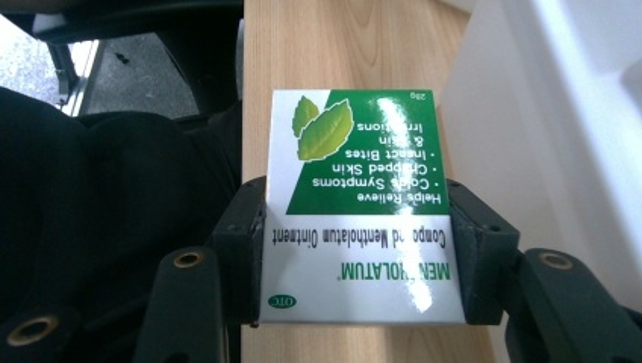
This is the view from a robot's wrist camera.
I'm wondering whether the box at <359, 263> is less wide than 30 millimeters. Format: JSON
Answer:
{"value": false}
Give the depth of the box at <359, 263> relative to the camera. In millimeters, please. Format: JSON
Answer:
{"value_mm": 83}
